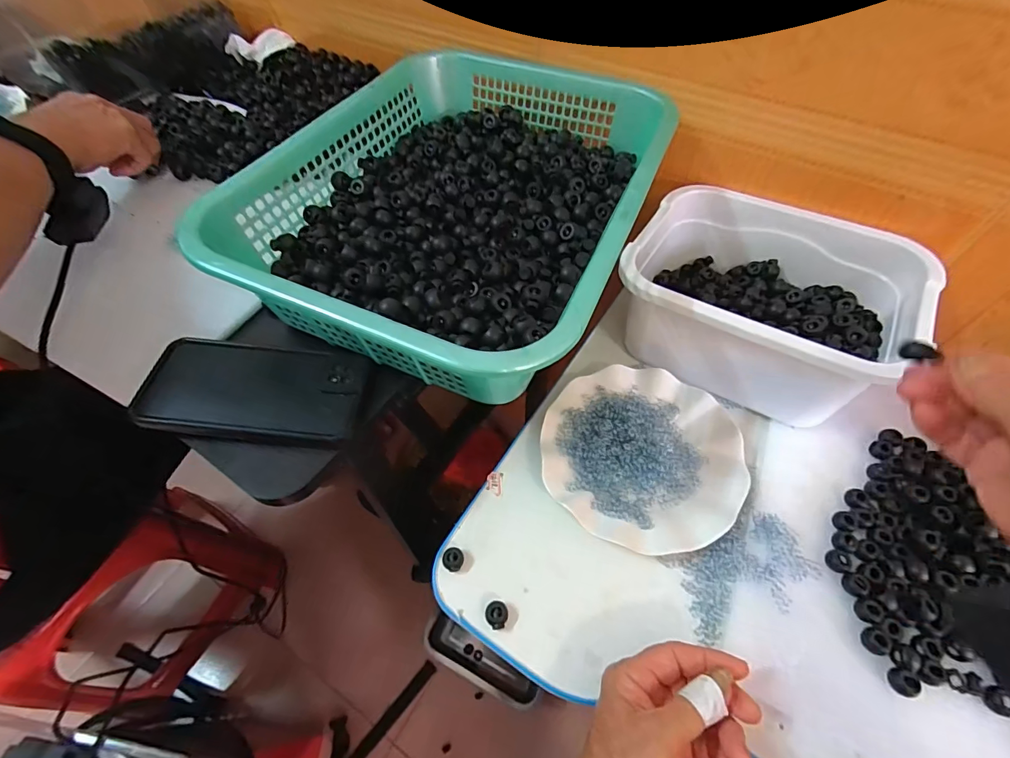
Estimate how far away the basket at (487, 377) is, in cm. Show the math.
Opposite edges: (216, 185), (576, 343)
Actual span across the view ≈ 35.8 cm
Span in the image = sqrt((576 - 216)^2 + (343 - 185)^2) = 393 px
Focal length ≈ 440 px
Depth = focal length * actual span / span in the image = 440 * 35.8 / 393 = 40.1 cm
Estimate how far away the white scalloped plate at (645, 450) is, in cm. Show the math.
Opposite edges: (541, 476), (750, 476)
Actual span across the view ≈ 19.9 cm
Span in the image = 750 - 541 = 209 px
Depth = focal length * actual span / span in the image = 440 * 19.9 / 209 = 41.9 cm
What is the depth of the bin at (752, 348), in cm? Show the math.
Opposite edges: (621, 256), (932, 340)
Actual span across the view ≈ 32.6 cm
Span in the image = sqrt((932 - 621)^2 + (340 - 256)^2) = 322 px
Depth = focal length * actual span / span in the image = 440 * 32.6 / 322 = 44.5 cm
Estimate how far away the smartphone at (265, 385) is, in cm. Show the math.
Opposite edges: (141, 385), (362, 405)
Actual span across the view ≈ 17.1 cm
Span in the image = sqrt((362 - 141)^2 + (405 - 385)^2) = 222 px
Depth = focal length * actual span / span in the image = 440 * 17.1 / 222 = 33.9 cm
